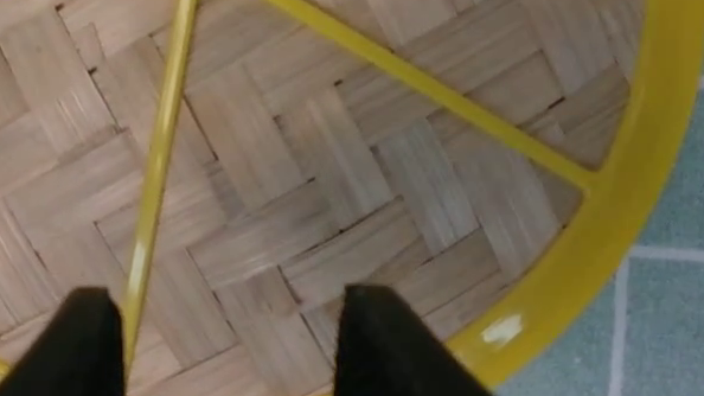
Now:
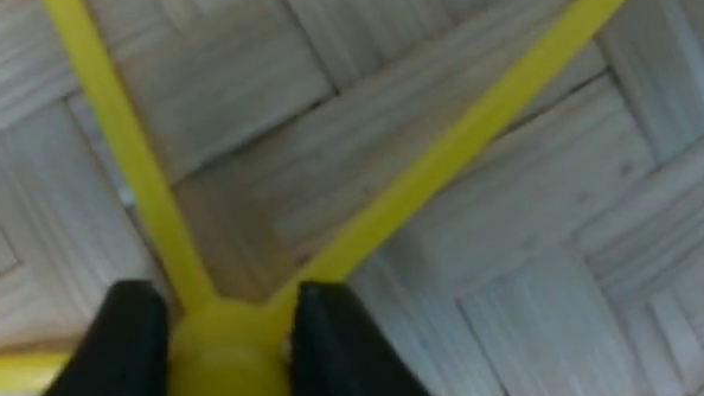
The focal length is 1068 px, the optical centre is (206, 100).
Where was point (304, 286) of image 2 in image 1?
on the gripper
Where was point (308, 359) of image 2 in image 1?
on the gripper
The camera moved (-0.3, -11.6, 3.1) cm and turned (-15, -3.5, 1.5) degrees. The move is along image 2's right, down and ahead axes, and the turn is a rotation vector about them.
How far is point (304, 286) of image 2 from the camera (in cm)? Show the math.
Same point in image 1: it moves with the camera, so can't triangulate
Depth ≈ 11.4 cm
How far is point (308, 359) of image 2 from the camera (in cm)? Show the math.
Same point in image 1: it moves with the camera, so can't triangulate
Depth ≈ 10.0 cm
